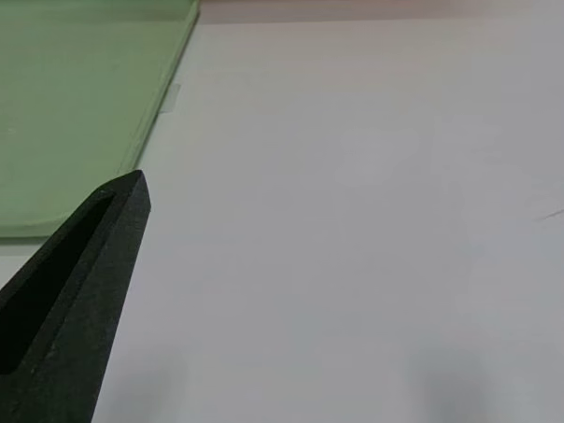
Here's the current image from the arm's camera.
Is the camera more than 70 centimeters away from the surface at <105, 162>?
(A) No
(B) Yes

A

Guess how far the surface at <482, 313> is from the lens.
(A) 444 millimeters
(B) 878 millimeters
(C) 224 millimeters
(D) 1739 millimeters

C

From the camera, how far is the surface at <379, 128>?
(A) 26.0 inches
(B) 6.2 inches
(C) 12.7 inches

C

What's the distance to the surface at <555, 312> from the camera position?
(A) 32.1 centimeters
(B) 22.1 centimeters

B

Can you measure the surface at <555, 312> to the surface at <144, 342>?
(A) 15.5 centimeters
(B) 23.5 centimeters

A

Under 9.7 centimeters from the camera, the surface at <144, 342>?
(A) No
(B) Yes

A

